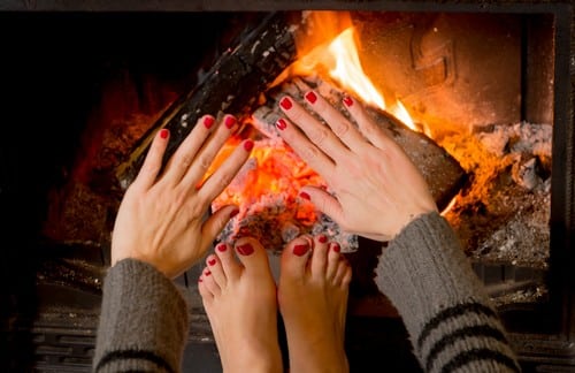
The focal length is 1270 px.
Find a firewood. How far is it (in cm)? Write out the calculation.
Location: (405, 136)
Edge pixels: (271, 90), (465, 177)
Span in pixels = sqrt((465 - 271)**2 + (177 - 90)**2) = 213 px
Physical span ~ 29.0 cm
Distance from the camera = focal length * physical span / span in pixels = 1270 * 29.0 / 213 = 172.9 cm
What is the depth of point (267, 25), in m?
1.70
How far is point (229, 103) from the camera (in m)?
1.72
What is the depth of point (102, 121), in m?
1.89
